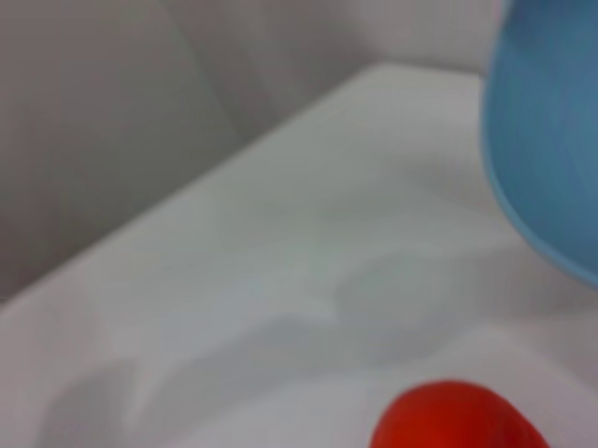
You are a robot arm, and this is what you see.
1. Determine whether the spot at pixel (458, 373) is positioned at a distance of less than 50 centimeters from the camera.
Options: Yes | No
Yes
2. Determine whether the spot at pixel (433, 373) is positioned at a distance of less than 70 centimeters from the camera.
Options: No | Yes
Yes
3. Determine whether the spot at pixel (470, 116) is positioned at a distance of less than 30 centimeters from the camera.
Options: Yes | No
No
4. Determine whether the spot at pixel (422, 41) is positioned at a distance of less than 50 centimeters from the camera.
Options: No | Yes
No
